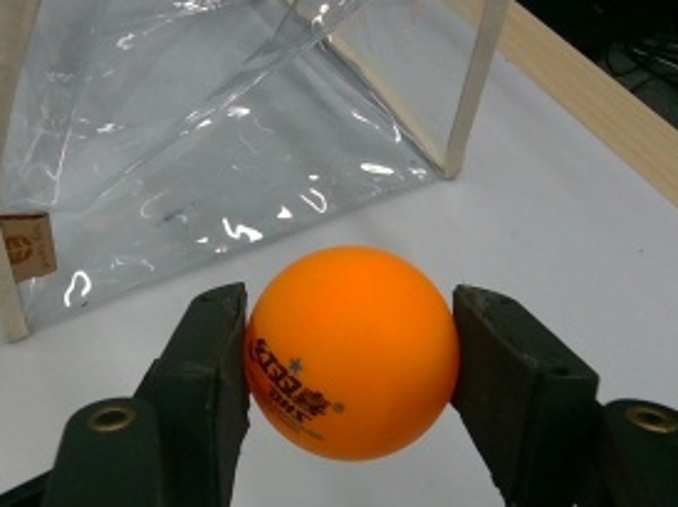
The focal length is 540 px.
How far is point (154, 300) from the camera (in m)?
0.248
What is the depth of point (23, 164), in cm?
28.1
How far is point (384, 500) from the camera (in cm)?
21.3
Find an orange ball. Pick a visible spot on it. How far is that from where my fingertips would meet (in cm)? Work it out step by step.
Where the fingertips would meet: at (347, 337), depth ≈ 11.2 cm
Orange ball: at (352, 354), depth ≈ 7.3 cm
Forward = object depth - fingertip depth = 7.3 - 11.2 = -3.9 cm
Right of the fingertips ≈ -0.2 cm
Down from the fingertips ≈ 0.0 cm
Total distance = sqrt(forward^2 + right^2 + down^2) = sqrt((-3.9)^2 + (-0.2)^2 + 0.0^2) = 3.9 cm
